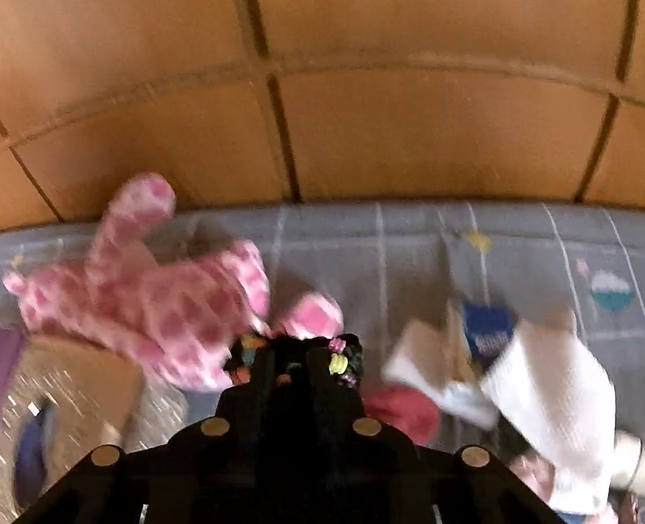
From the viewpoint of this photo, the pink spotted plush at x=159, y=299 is 20 centimetres away.
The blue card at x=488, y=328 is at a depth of 24 centimetres.
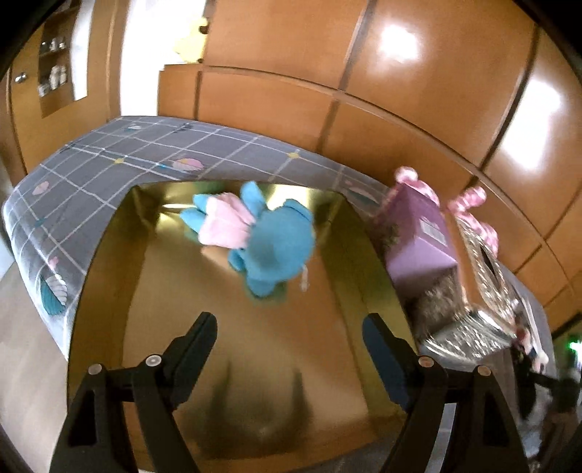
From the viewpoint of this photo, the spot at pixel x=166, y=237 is 23 centimetres away.
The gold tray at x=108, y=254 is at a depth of 17 centimetres.
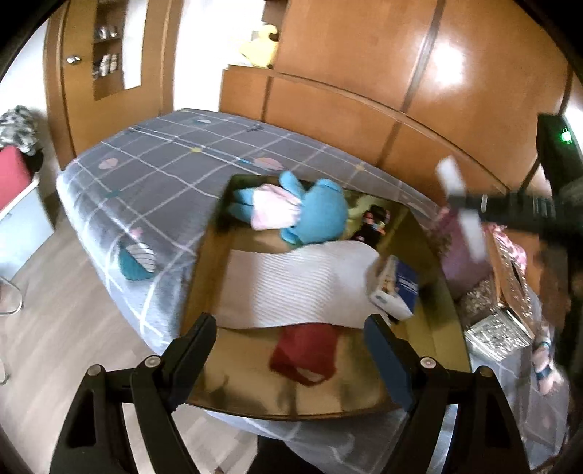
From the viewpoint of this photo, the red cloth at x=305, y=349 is 17 centimetres away.
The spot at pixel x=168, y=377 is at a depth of 6 centimetres.
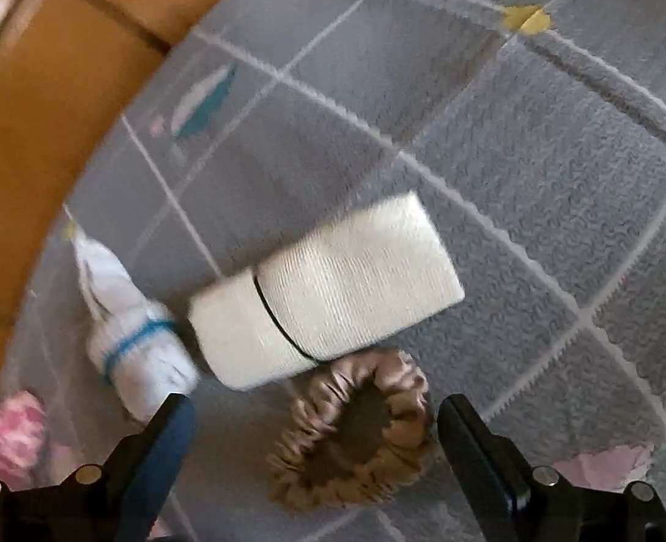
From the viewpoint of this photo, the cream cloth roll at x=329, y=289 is 13 centimetres away.
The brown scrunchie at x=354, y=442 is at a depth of 14 centimetres.
